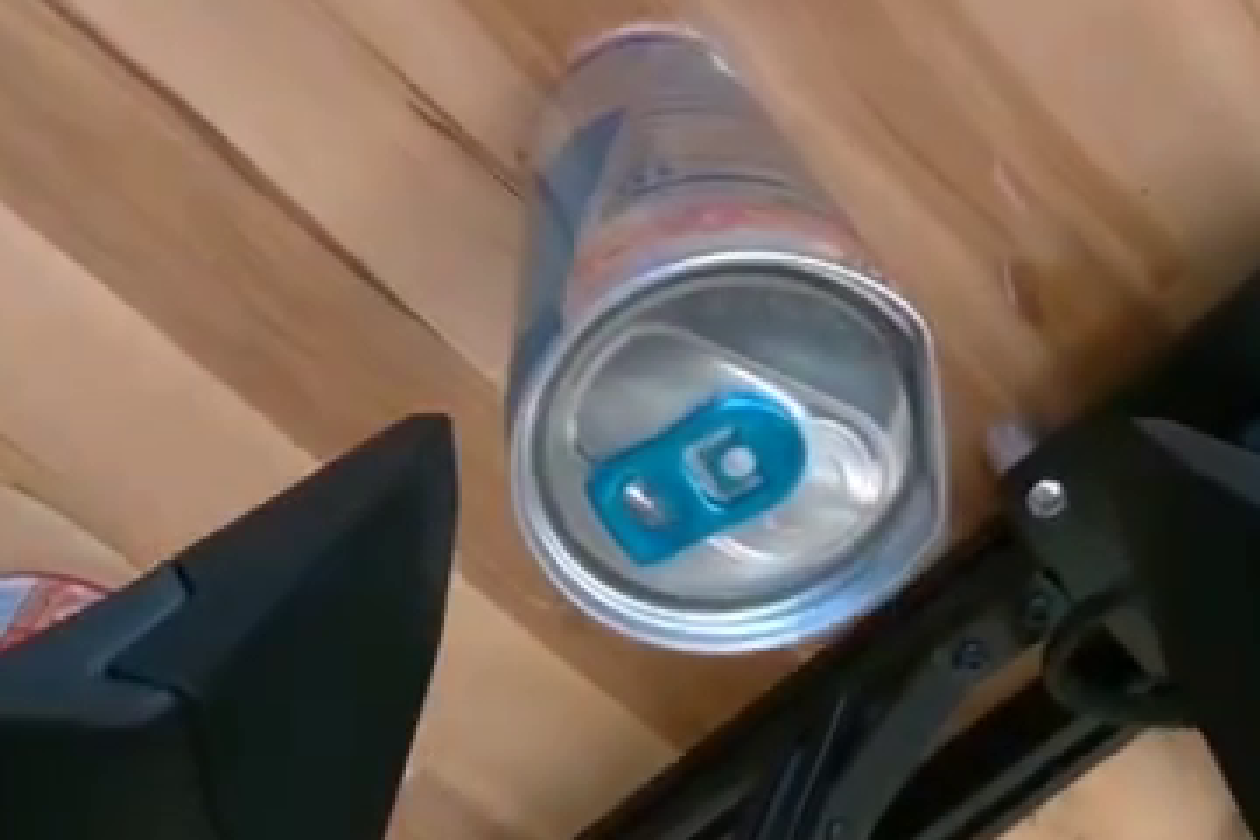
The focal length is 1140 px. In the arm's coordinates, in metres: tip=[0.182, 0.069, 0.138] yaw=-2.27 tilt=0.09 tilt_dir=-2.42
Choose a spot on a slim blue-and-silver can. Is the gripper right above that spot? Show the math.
Slim blue-and-silver can: at (722, 376)
Where the gripper would land: (783, 361)
Gap right in the image ≈ -0.007 m
Gap up in the image ≈ -0.002 m
Image right, in the arm's axes = (cos(yaw), sin(yaw)) = (cos(-2.27), sin(-2.27)) = (-0.644, -0.765)
Image up, in the arm's axes = (-sin(yaw), cos(yaw)) = (0.765, -0.644)
Move = gap right × image right + gap up × image up = -0.007 × (-0.644, -0.765) + (-0.002) × (0.765, -0.644) = (0.003, 0.007) m
Target = tip + move = (0.182, 0.069) + (0.003, 0.007) = (0.185, 0.076) m
Distance to move = √(0.003² + 0.007²) = 0.008 m
Lined up (within 0.02 m)? 0.008 < 0.02, so yes
